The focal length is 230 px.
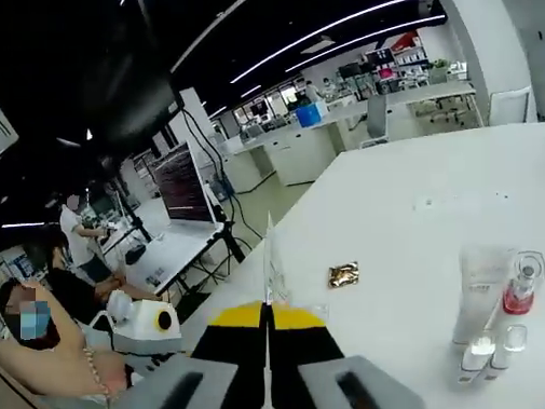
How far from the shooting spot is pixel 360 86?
14.897 ft

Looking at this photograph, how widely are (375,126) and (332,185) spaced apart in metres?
1.354

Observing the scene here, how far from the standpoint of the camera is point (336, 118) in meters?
2.474

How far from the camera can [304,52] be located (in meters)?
4.699

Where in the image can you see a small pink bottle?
[518, 288]

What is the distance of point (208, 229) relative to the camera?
609 mm

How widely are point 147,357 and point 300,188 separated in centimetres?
291.1

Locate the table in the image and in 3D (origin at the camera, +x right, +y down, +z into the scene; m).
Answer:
(434,177), at (0.492, -0.081, 0.559)

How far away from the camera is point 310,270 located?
0.497 metres

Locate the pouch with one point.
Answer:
[270,263]

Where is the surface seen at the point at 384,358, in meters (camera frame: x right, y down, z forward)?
(0.161, 0.220, 0.239)

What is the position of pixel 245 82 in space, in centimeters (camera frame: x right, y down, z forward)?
(-63.4, -290.6, 482.9)

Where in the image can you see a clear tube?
(480, 296)

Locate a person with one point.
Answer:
[29,339]

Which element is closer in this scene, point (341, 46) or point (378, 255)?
point (378, 255)

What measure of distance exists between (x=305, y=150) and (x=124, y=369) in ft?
9.275

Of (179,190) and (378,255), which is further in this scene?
(179,190)

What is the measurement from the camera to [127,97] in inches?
16.76

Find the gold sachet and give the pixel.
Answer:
(343, 274)

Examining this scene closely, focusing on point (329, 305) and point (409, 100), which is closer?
point (329, 305)

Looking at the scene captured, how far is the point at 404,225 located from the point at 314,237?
0.242 metres

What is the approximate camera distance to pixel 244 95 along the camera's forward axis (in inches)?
196.36

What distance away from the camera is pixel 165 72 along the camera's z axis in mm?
337
